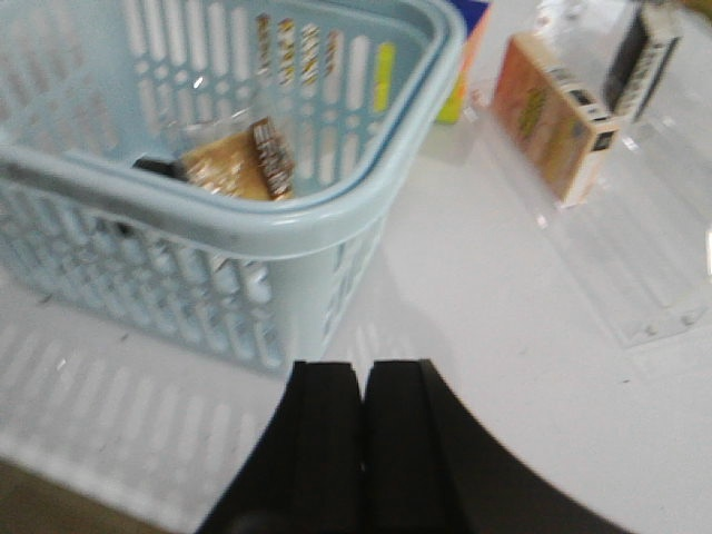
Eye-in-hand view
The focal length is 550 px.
pixel x=597, y=495 range from camera:
333 millimetres
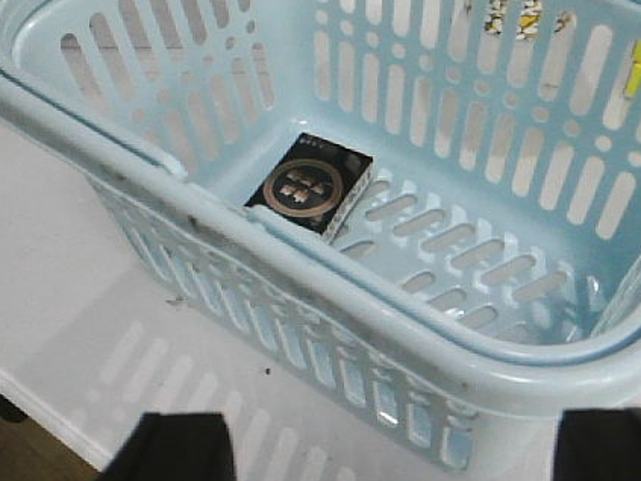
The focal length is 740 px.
pixel x=218, y=210 range from camera:
257 millimetres
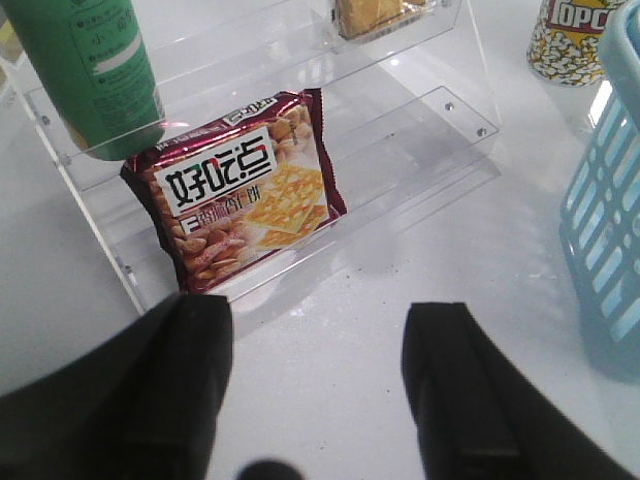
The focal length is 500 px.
pixel x=147, y=409 range from camera:
81 millimetres
